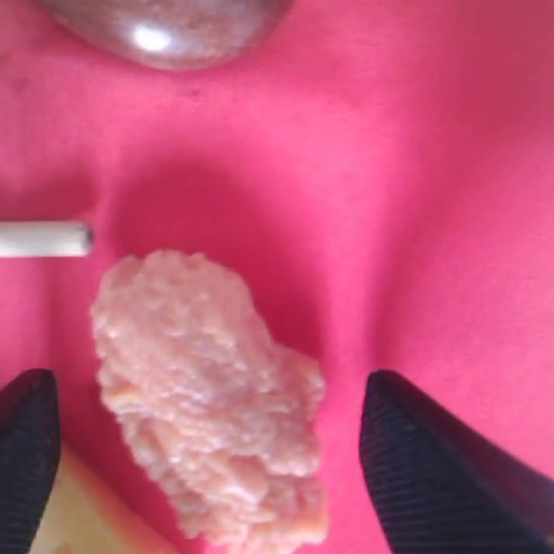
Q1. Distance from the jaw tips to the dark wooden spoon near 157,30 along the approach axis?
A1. Around 0.7 centimetres to go.

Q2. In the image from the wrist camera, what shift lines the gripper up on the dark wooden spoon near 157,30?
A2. That's 1.0 centimetres to the left and 7.4 centimetres up.

